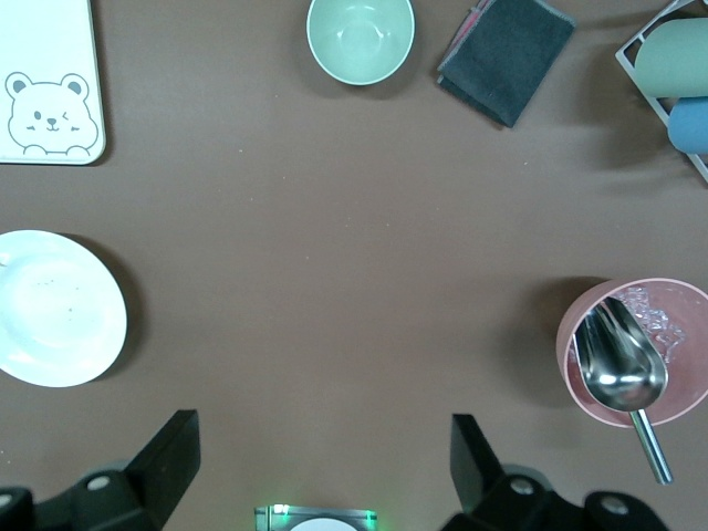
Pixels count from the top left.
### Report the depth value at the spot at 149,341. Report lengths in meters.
Somewhere near 0.621 m.

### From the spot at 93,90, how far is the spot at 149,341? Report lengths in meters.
I get 0.345 m.

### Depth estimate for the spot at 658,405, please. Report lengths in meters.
The camera is 0.559 m from the spot at 658,405.

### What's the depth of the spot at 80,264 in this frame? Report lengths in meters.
I'd say 0.577 m.

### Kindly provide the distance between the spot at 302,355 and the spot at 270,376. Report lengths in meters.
approx 0.059 m

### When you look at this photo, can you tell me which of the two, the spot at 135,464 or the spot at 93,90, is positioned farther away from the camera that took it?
The spot at 93,90 lies farther out.

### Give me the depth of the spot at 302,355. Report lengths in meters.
The spot at 302,355 sits about 0.623 m away.

